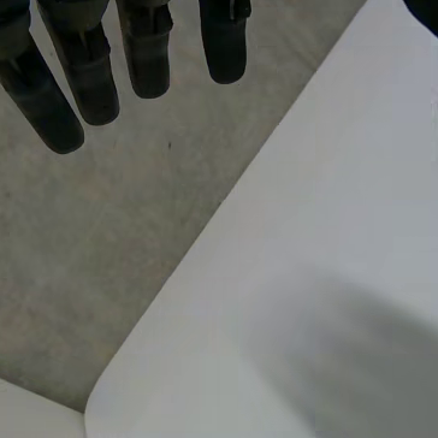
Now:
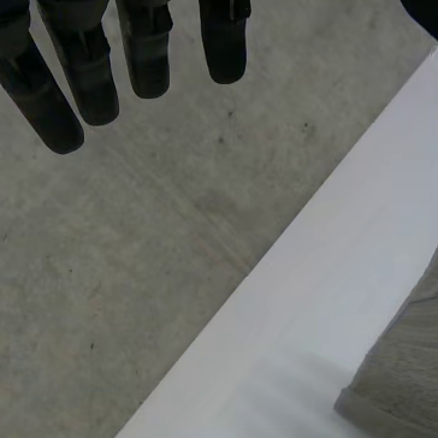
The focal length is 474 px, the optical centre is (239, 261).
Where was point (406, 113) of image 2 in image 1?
out of view
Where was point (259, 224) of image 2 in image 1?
[326, 12]
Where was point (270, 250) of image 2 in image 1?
[339, 40]
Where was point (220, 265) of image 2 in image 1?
[289, 58]
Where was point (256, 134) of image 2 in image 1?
out of view
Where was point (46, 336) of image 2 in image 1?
[125, 134]
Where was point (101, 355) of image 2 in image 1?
[179, 154]
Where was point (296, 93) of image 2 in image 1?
out of view
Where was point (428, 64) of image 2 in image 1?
out of view
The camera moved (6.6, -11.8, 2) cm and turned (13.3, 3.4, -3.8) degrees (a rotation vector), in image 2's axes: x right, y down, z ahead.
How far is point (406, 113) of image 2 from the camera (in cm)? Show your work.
In image 1: out of view, so can't triangulate
Estimated depth: about 65.2 cm
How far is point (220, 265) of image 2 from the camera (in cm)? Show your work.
In image 1: (289, 58)
Lens distortion: small
With the camera's turn undone = (289, 58) rotated by (-13.3, -3.4, 3.8) degrees = (267, 182)
Disparity in y = 182 - 265 = -83 px
Pixels from centre = 182 - 261 = -79 px
Depth = (focal length * move down - pixels from centre * move ahead) / disparity = (474 * (-11.8) - (-79) * 2) / (-83) = (-5593.2 - (-158)) / (-83) = -5435.2 / (-83) = 65.5 cm
